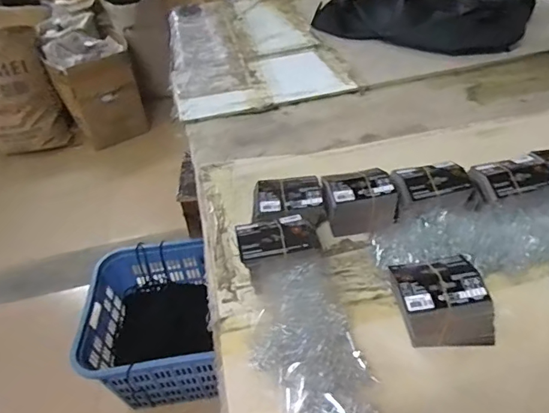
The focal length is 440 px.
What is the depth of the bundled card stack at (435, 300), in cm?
54.2
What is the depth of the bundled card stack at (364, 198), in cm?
69.0
